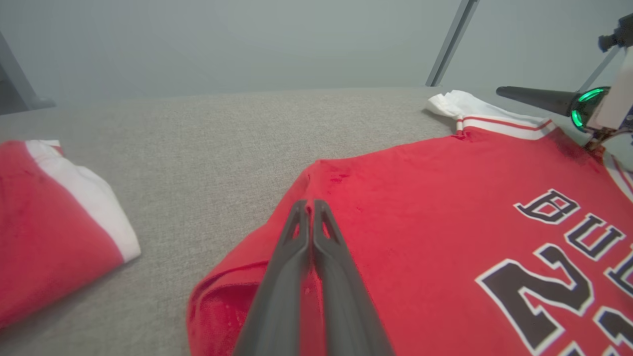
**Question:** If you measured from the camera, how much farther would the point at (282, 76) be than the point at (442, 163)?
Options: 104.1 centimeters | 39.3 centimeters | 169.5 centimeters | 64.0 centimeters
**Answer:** 39.3 centimeters

